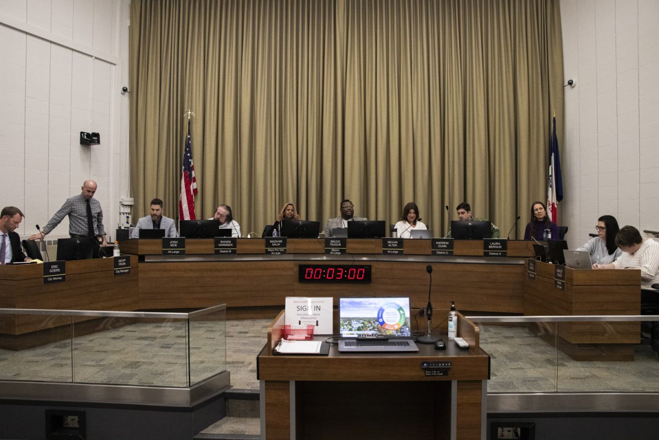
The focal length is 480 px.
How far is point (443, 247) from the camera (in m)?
5.16
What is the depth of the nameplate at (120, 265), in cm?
485.9
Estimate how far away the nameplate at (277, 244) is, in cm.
527.3
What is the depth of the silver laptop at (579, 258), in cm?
386.1
